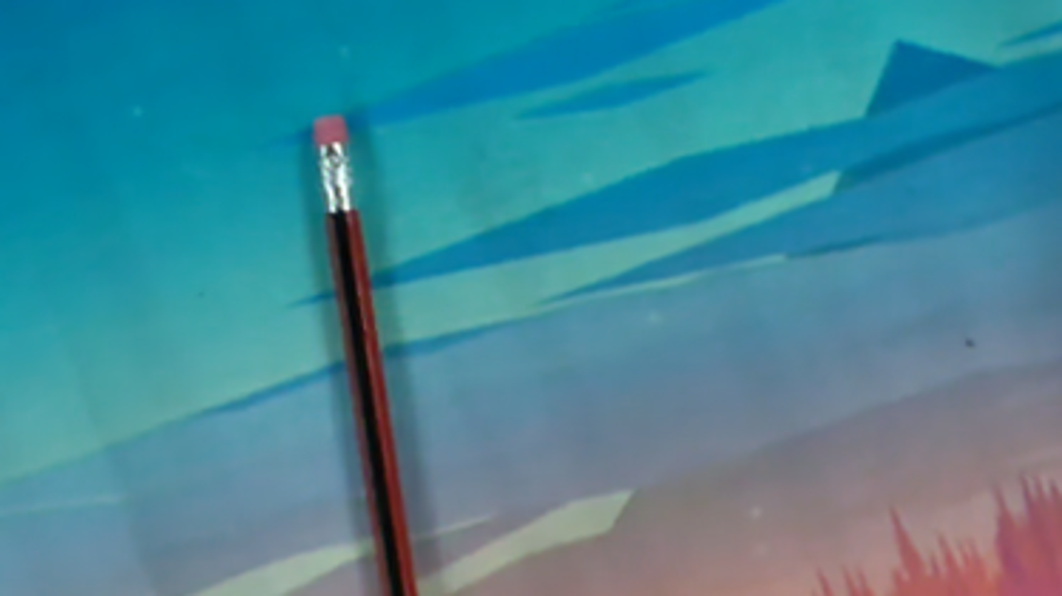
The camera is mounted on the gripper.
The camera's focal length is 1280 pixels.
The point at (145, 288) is 0 mm above the tabletop.
